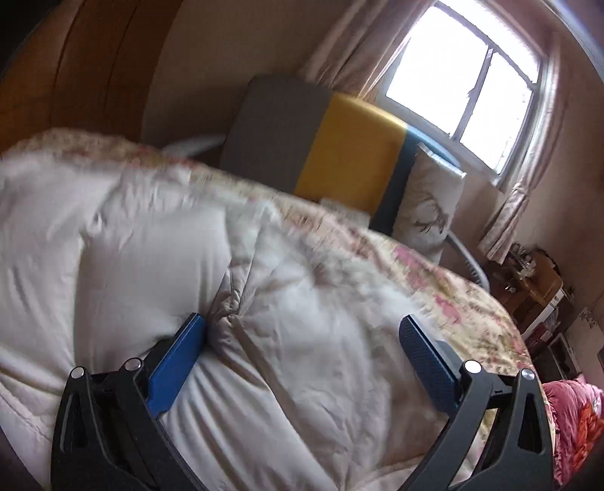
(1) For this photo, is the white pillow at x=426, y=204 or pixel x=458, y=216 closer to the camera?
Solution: The white pillow at x=426, y=204 is the nearer one.
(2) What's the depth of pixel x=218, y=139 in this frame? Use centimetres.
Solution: I'd say 88.0 centimetres.
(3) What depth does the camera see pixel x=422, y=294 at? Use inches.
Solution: I'd say 14.0 inches.
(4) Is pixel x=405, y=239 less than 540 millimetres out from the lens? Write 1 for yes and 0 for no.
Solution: 0
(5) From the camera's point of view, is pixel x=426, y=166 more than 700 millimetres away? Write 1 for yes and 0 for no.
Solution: 1
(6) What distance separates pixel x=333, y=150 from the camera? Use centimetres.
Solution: 94.4 centimetres.
